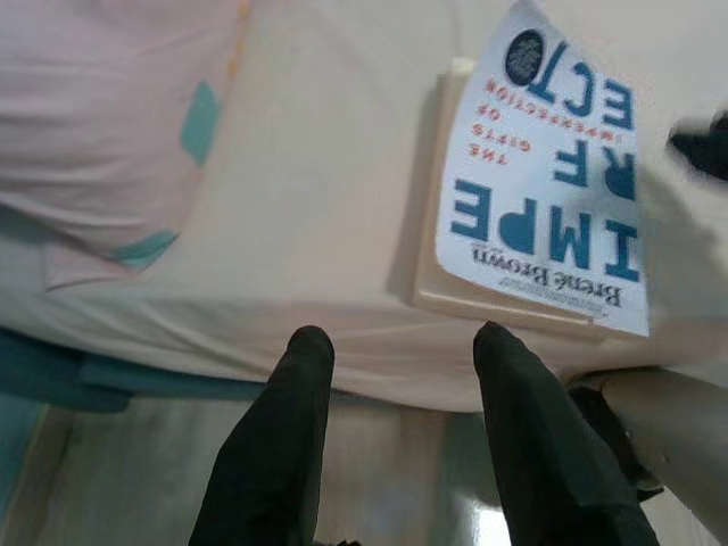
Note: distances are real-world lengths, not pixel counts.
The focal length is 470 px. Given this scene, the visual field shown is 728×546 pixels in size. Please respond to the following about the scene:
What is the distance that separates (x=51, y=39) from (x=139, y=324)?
176 millimetres

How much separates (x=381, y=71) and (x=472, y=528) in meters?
0.564

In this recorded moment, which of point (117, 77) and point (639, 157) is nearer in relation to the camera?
point (117, 77)

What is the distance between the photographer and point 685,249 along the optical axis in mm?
286

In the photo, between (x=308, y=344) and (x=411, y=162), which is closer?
(x=308, y=344)

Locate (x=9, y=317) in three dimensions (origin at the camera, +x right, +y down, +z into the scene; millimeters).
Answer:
(-249, 31, 319)

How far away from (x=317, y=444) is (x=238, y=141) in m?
0.290

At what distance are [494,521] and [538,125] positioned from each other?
1.710 ft

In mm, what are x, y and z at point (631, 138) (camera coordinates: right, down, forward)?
(181, -93, 311)

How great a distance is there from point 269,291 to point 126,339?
0.393 ft

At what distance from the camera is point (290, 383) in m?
0.077

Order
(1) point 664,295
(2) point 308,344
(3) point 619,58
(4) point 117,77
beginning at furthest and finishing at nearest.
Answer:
(3) point 619,58, (1) point 664,295, (4) point 117,77, (2) point 308,344

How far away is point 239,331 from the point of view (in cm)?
30.8

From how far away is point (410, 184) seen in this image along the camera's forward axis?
0.306m

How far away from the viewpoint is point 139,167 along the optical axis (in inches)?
9.86

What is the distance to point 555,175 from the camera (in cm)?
29.3

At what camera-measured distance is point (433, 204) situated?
298 millimetres

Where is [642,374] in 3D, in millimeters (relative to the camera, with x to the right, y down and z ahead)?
(200, 73, 331)

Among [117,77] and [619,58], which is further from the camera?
[619,58]

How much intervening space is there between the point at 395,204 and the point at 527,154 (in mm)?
91

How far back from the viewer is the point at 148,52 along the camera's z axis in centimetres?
23.5

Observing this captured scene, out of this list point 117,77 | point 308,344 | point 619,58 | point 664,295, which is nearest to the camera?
point 308,344

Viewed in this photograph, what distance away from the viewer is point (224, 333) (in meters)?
0.309
